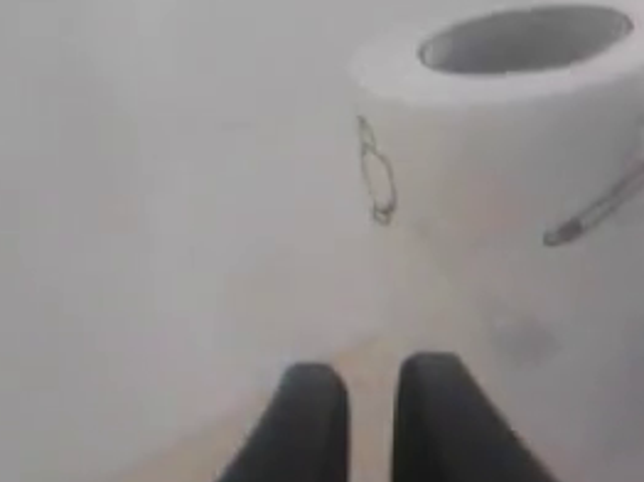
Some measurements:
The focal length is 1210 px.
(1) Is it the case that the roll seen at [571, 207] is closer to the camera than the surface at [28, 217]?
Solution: Yes
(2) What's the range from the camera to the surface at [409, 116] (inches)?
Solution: About 9.4 in from the camera.
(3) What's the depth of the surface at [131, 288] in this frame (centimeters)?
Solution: Its depth is about 55.3 cm.
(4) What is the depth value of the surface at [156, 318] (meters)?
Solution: 0.565 m, roughly.
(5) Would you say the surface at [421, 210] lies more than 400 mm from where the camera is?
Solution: No
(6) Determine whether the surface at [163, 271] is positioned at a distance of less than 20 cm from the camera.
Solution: No
